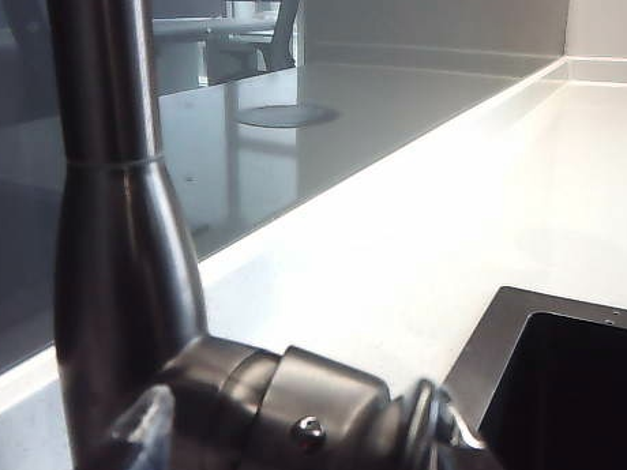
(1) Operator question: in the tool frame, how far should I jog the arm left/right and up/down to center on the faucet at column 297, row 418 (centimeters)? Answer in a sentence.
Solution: To center the faucet at column 297, row 418 on the tool axis, the gripper moves 0.6 centimeters to the left and 4.0 centimeters down.
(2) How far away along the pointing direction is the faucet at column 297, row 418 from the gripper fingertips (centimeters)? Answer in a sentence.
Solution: To be level with the faucet at column 297, row 418, the gripper must still advance 3.1 centimeters.
